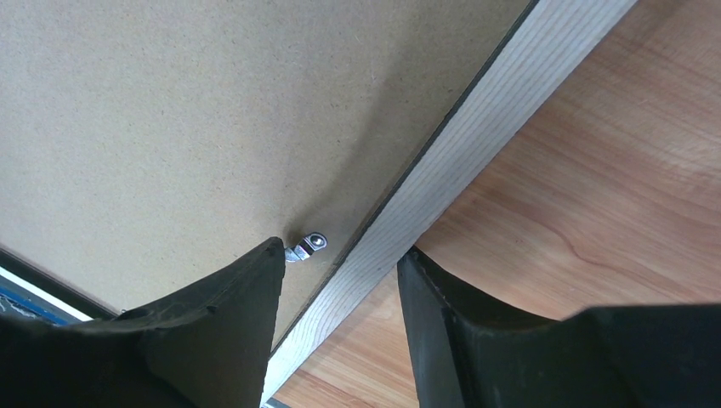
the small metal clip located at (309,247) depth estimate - 6 inches.
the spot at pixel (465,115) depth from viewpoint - 4 inches.
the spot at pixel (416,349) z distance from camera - 4 inches.
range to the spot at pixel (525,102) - 4 inches.
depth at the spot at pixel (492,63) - 4 inches.
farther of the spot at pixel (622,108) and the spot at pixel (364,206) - The spot at pixel (364,206).
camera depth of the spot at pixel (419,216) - 5 inches.
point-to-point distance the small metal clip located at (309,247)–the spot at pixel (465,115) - 4 inches.
